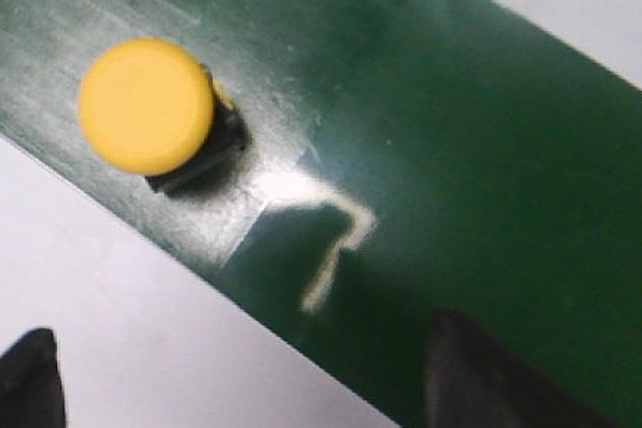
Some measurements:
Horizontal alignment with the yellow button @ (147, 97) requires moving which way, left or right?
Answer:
left
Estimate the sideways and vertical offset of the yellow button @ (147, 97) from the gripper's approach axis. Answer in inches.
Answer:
left by 1.0 in and up by 1.1 in
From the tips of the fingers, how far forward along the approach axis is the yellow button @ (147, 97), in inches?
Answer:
3.1 in
